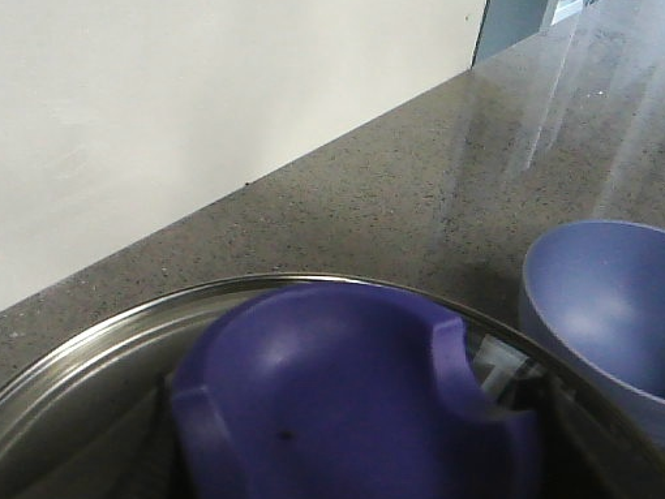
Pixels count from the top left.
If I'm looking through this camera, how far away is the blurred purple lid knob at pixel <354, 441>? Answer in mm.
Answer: Approximately 111 millimeters.
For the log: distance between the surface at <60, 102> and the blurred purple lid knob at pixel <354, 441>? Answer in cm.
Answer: Approximately 30.1 centimeters.
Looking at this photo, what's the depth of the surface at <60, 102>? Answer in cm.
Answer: Approximately 34.8 centimeters.
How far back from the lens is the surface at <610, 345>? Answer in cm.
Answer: Approximately 38.9 centimeters.
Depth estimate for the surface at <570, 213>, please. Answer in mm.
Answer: Approximately 530 millimeters.
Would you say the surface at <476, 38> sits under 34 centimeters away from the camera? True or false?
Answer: False.
